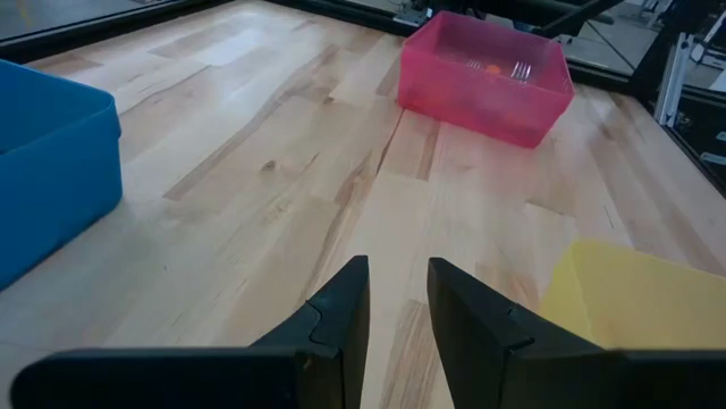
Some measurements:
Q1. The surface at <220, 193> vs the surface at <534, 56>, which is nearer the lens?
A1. the surface at <220, 193>

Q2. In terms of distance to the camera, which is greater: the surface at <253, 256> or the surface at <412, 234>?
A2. the surface at <412, 234>

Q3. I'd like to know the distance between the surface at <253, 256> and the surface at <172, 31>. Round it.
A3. approximately 16 in

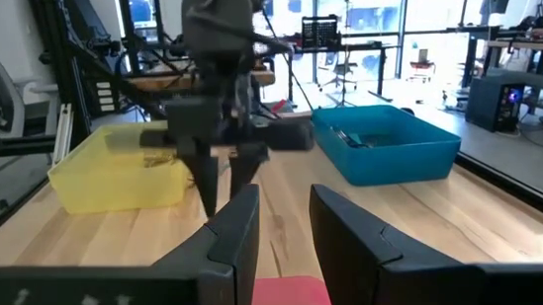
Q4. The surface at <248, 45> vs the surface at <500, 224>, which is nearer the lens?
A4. the surface at <248, 45>

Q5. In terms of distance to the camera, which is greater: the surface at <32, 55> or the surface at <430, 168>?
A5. the surface at <32, 55>

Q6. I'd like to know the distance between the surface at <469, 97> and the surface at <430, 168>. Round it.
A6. approximately 134 in

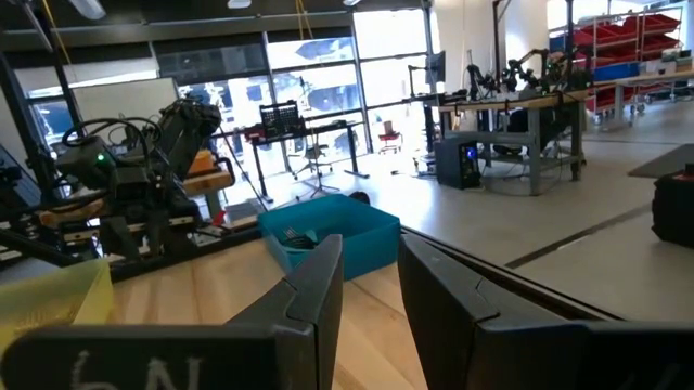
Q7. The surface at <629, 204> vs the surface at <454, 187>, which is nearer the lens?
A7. the surface at <629, 204>

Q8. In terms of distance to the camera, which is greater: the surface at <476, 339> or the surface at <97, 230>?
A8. the surface at <97, 230>

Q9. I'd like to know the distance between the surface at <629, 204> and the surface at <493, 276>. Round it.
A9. approximately 110 in

